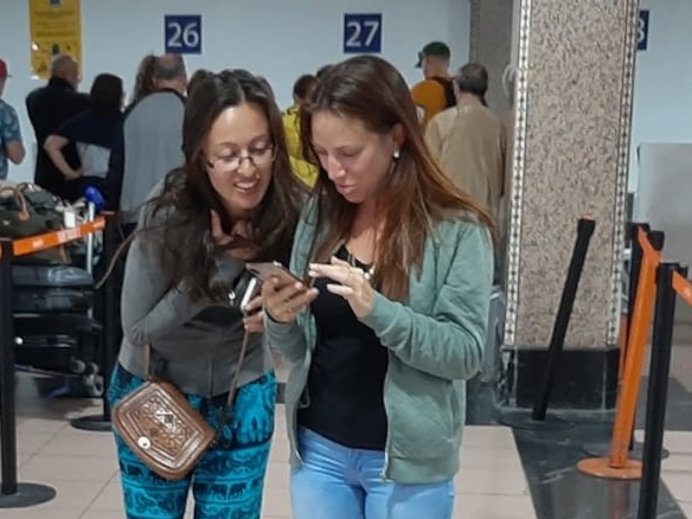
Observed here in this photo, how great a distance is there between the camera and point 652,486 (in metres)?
3.60

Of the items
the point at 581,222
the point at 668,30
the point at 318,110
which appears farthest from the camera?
the point at 668,30

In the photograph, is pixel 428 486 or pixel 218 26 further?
pixel 218 26

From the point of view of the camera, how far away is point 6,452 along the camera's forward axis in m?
4.16

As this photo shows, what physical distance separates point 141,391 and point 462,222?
2.32 feet

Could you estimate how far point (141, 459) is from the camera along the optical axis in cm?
211

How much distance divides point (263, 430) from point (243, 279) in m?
0.37

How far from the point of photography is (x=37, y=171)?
6565 mm

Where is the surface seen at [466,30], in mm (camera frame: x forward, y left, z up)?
(11584, -1269, 2418)

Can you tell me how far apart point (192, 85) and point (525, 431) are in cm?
346

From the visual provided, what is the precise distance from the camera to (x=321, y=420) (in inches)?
79.3

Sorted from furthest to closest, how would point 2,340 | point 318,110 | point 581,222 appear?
point 581,222, point 2,340, point 318,110

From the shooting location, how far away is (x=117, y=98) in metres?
6.28

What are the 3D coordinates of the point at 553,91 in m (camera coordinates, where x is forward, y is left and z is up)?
(5.20, -0.99, 0.79)

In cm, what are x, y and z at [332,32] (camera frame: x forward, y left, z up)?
(1173, 15, 242)

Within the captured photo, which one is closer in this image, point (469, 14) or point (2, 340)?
point (2, 340)

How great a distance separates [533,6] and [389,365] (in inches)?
141

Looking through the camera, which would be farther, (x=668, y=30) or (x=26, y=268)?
(x=668, y=30)

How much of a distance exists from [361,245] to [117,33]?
10.4 m

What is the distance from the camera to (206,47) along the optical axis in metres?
11.8

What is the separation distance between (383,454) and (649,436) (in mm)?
1909

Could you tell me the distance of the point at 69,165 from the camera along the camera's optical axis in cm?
643

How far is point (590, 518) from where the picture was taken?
159 inches
